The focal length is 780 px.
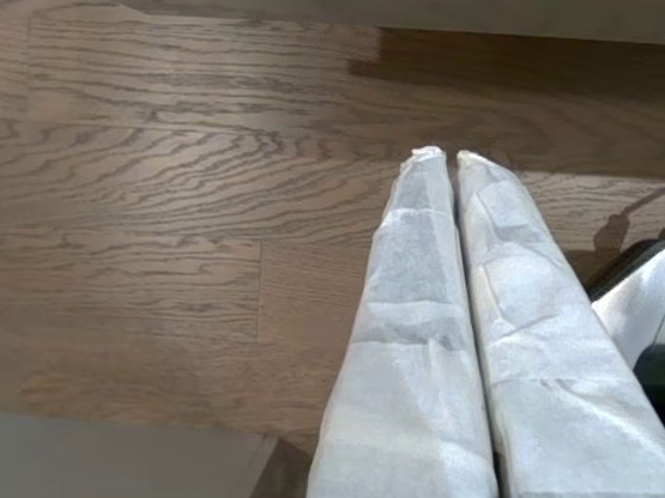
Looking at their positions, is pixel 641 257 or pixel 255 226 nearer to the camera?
pixel 641 257

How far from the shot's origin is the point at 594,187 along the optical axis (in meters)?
0.91

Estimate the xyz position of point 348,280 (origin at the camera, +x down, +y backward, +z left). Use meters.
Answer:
(0.038, -0.953, -0.020)

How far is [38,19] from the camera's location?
38.04 inches

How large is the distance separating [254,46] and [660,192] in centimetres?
51.7

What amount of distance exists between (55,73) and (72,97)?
3.6cm

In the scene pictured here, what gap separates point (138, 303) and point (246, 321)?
0.14 meters

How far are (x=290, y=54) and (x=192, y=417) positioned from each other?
464 mm

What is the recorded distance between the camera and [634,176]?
0.91 metres

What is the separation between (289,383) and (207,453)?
5.00 inches

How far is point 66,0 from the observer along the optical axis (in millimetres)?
960

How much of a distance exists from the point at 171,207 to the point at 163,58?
18.2 centimetres

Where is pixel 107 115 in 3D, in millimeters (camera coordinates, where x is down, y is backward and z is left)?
(-165, -969, 274)

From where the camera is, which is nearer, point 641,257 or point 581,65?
point 641,257

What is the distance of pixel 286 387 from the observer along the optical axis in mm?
979

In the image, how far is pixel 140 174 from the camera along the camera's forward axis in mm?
971

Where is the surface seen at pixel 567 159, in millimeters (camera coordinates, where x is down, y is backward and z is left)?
(-107, -914, -281)

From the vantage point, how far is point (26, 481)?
83.7cm

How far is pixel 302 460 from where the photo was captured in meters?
0.99

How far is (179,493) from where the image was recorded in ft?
2.69
